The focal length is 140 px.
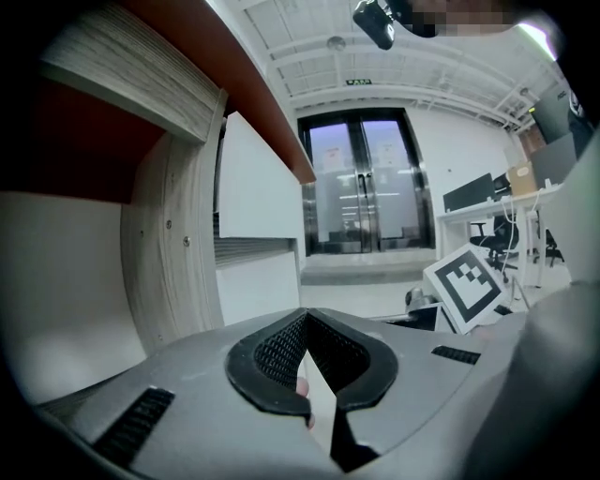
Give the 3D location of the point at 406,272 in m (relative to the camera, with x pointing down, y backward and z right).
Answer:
(0.392, -1.402, 1.177)

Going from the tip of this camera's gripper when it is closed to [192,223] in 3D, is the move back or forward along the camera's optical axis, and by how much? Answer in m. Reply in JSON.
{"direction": "back", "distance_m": 0.020}

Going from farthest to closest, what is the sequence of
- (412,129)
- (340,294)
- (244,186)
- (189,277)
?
(412,129), (340,294), (244,186), (189,277)

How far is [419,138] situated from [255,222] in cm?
270.9

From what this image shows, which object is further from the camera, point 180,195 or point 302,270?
point 302,270

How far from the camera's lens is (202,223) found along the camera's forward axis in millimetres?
91

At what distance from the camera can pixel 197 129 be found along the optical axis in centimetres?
7.7

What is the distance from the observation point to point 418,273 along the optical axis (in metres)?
1.368

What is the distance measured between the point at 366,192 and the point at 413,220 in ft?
2.620

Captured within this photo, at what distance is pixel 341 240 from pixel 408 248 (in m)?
0.967

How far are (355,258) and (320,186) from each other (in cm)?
116.0

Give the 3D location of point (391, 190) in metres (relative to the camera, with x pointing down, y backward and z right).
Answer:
(-0.677, -1.773, 1.240)

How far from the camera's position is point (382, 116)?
1.731 m

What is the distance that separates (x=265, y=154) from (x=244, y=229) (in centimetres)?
10.2

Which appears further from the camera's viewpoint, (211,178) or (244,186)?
(244,186)

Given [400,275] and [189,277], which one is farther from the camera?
[400,275]

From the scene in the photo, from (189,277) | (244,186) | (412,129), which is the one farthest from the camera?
(412,129)

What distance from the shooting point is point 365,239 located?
6.177ft

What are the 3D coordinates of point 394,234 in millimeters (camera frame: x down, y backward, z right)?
(-49, -1781, 1256)

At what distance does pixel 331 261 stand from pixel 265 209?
1824mm

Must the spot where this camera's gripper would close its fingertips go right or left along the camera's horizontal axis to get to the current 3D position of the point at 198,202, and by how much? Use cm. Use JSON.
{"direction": "left", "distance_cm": 8.6}

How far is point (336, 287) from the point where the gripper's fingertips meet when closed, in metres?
1.524

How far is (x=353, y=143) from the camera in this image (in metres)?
1.878

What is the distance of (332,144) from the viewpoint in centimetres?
196.1

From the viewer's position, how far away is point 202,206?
0.297 ft

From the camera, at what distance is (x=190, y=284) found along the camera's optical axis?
0.306ft

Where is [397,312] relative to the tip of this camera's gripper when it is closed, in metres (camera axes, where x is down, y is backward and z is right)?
(0.517, -0.789, 0.704)
